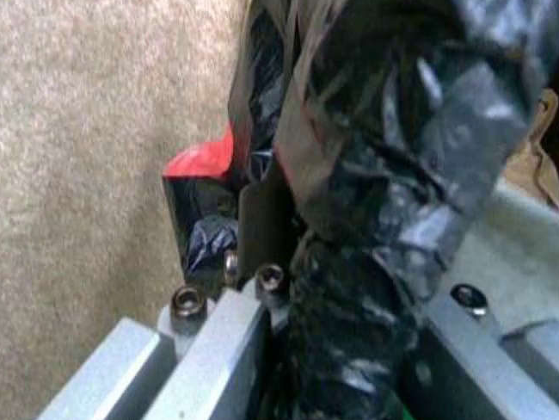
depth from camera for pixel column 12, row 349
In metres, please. 0.241
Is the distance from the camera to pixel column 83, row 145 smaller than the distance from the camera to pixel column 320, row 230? no
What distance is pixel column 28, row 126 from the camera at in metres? 0.275
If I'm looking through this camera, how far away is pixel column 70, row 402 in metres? 0.067
